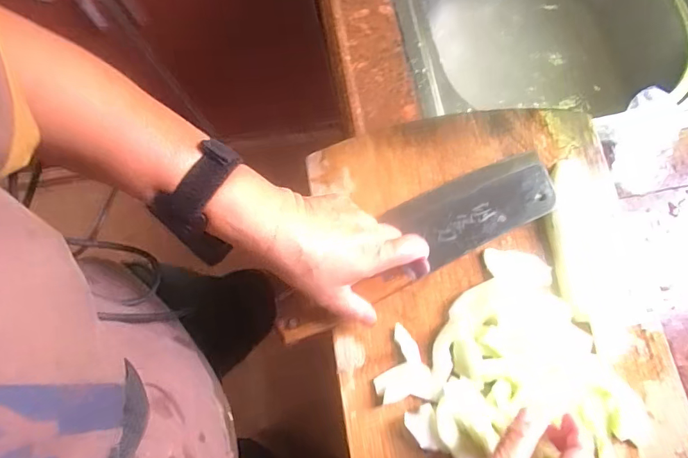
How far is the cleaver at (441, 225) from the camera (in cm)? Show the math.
Opposite edges: (278, 312), (548, 172)
Actual size ≈ 27.7 cm
Size in the image = √((548 - 278)² + (312 - 172)²) = 304 px
Focal length ≈ 450 px
Distance = focal length × actual size / size in the image = 450 × 27.7 / 304 = 41.0 cm
